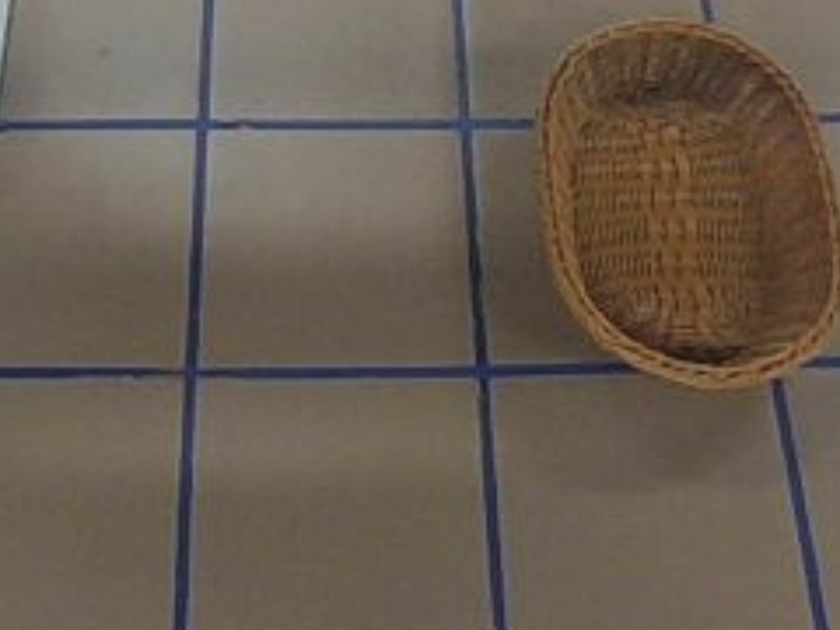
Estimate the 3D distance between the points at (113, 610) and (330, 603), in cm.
16.5
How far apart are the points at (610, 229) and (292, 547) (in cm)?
38.2
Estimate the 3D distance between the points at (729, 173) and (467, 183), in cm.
23.1
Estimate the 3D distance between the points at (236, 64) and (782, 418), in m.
0.575
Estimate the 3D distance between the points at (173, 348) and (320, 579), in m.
0.227
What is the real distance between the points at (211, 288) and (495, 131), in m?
0.298
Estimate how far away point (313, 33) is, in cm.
123.1
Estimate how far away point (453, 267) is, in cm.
111.0
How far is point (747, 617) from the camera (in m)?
0.963
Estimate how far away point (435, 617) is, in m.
0.968
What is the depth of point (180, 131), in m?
1.182
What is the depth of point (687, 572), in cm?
98.0
